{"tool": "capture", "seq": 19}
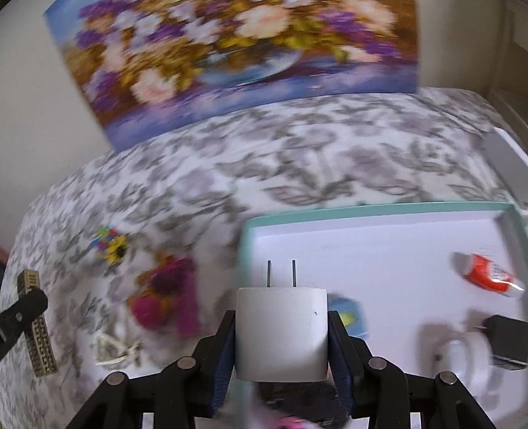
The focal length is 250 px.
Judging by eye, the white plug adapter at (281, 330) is 90 millimetres from the camera.
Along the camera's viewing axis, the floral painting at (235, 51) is 311 millimetres out.
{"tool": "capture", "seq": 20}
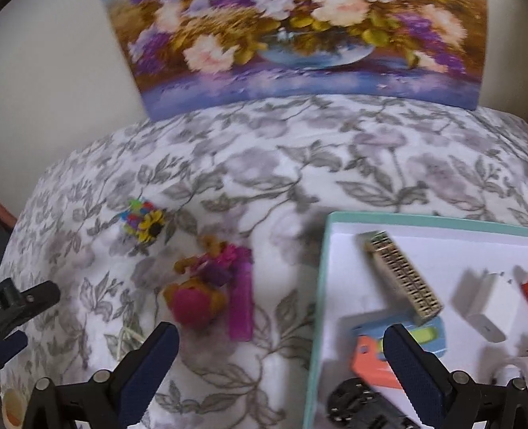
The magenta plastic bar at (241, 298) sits 184 millimetres from the camera.
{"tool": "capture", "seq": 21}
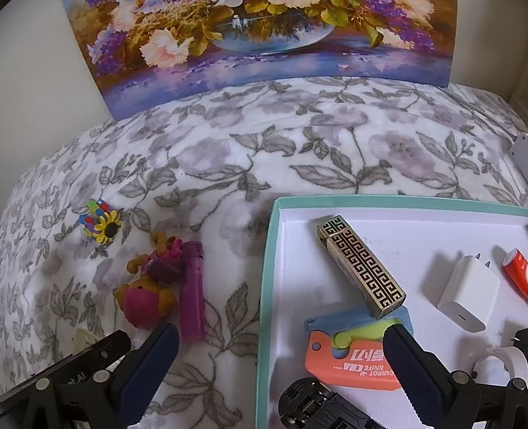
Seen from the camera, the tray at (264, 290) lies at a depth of 148 millimetres.
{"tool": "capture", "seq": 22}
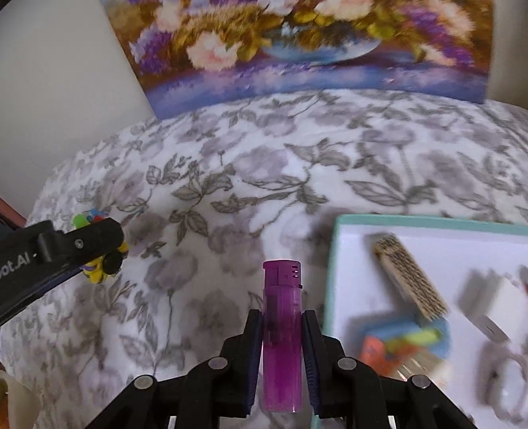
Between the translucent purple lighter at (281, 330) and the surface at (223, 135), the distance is 282 millimetres.
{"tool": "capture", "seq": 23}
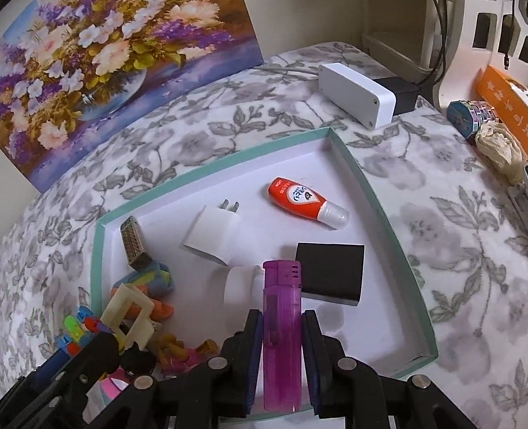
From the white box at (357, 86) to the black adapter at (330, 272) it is 213 millimetres.
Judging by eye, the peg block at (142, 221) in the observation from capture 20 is 230 millimetres from the camera.
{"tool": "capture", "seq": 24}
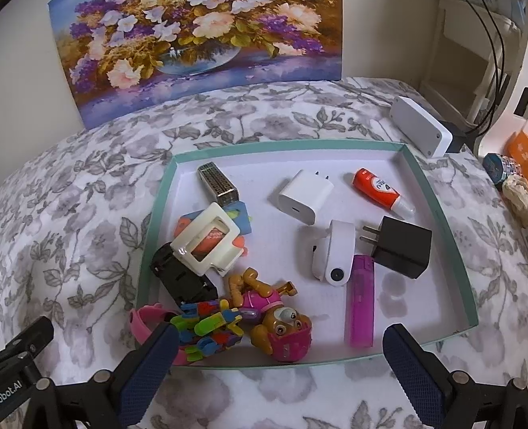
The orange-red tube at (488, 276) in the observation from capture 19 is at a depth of 141 millimetres.
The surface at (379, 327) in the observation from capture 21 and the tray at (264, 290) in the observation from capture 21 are 76 millimetres apart.
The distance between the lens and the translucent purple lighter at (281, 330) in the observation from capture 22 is 108 millimetres.
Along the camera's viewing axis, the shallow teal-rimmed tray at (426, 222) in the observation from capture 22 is 168 millimetres out.
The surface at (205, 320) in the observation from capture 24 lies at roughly 140 millimetres from the camera.
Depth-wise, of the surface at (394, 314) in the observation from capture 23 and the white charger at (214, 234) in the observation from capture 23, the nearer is the surface at (394, 314) in the observation from capture 23.
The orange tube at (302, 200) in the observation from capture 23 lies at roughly 205 millimetres from the camera.
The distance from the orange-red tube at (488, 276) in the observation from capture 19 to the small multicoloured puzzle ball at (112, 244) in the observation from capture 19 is 395 millimetres.
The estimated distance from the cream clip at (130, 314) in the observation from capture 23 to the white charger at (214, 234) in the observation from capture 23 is 104 millimetres.
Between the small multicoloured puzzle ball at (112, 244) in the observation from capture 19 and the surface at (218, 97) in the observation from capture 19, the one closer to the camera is the small multicoloured puzzle ball at (112, 244) in the observation from capture 19.
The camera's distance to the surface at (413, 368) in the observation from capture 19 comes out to 137 millimetres.
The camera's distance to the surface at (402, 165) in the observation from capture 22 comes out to 230 millimetres.
